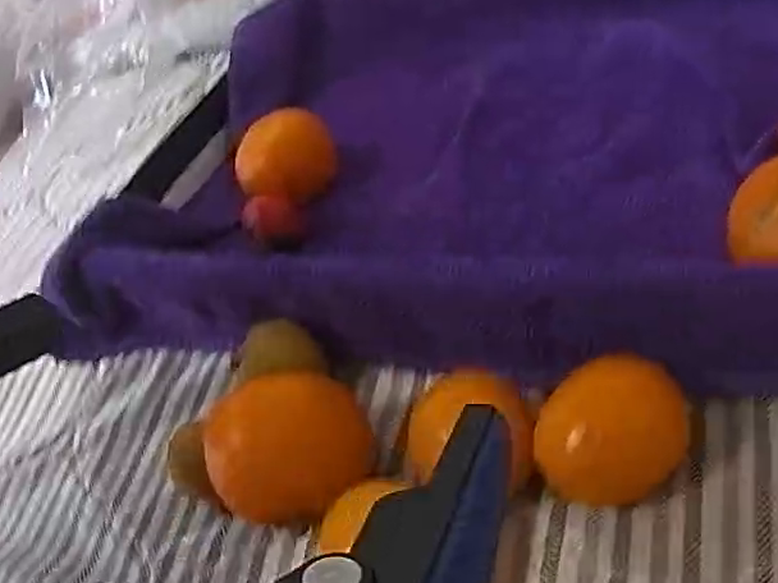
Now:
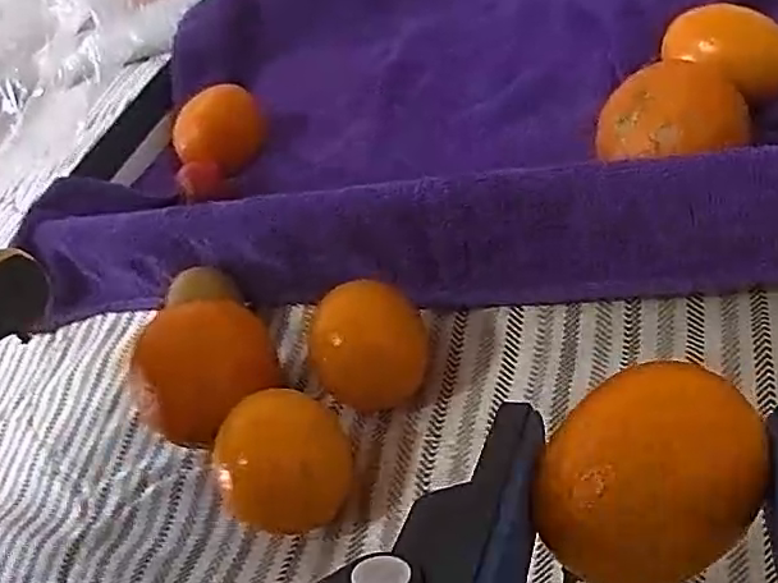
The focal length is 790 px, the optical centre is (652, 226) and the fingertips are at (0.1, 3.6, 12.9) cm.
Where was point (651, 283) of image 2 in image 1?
out of view
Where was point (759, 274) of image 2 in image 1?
out of view
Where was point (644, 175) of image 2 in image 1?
out of view
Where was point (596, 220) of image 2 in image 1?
[728, 315]
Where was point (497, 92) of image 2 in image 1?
[593, 149]
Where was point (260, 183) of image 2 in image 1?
[333, 223]
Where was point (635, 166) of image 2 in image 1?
out of view
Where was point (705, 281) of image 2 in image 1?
out of view
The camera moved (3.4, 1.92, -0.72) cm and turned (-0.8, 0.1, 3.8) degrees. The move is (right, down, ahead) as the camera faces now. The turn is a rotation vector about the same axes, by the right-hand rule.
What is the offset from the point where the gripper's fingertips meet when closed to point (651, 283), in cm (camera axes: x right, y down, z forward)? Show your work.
Same point in image 1: out of view, so can't triangulate
Estimated depth ≈ 19.5 cm
Right of the camera = (x − centre x) × depth ÷ focal length = (651 − 652) × 19.5 ÷ 790 = 0.0 cm
Down from the camera = (y − centre y) × depth ÷ focal length = (283 − 226) × 19.5 ÷ 790 = 1.4 cm
From the fingertips = (right, down, depth) − fingertips = (0.0, 1.4, 19.5) − (0.1, 3.6, 12.9) = (-0.1, -2.2, 6.6) cm
Would closing now pinch that exact spot? no
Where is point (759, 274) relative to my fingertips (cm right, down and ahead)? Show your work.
Same point in image 1: out of view, so can't triangulate
Estimated depth ≈ 18.9 cm
Right of the camera = (x − centre x) × depth ÷ focal length = (759 − 652) × 18.9 ÷ 790 = 2.6 cm
Down from the camera = (y − centre y) × depth ÷ focal length = (274 − 226) × 18.9 ÷ 790 = 1.1 cm
From the fingertips = (right, down, depth) − fingertips = (2.6, 1.1, 18.9) − (0.1, 3.6, 12.9) = (2.5, -2.5, 6.0) cm
Would closing now pinch that exact spot? no
